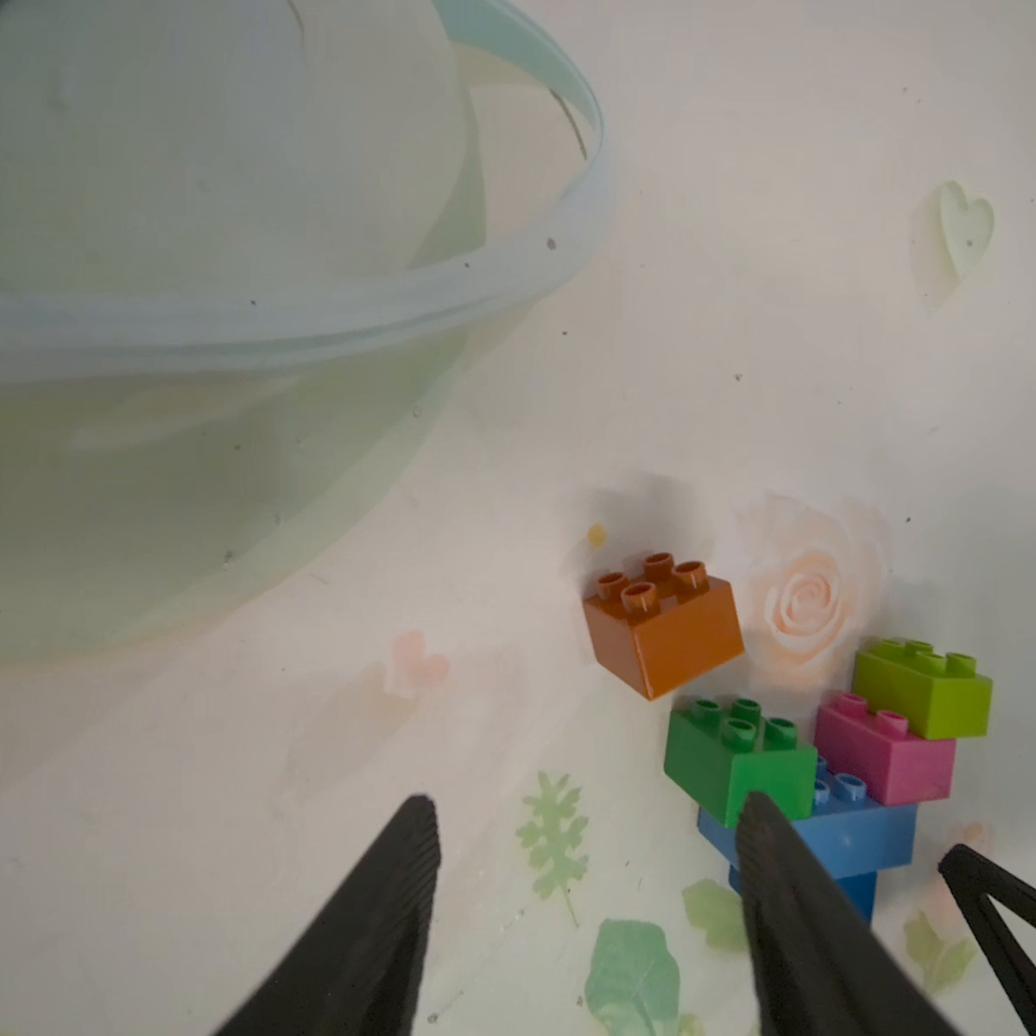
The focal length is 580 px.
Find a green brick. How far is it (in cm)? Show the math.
Position in the image: (734, 753)
Edges: (664, 763), (816, 763)
Apparent span = 816 - 664 = 152 px
Actual span ~ 4.7 cm
Depth = focal length * actual span / apparent span = 580 * 4.7 / 152 = 17.9 cm
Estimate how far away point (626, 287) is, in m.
0.179
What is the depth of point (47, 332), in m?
0.123
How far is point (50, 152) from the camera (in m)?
0.122
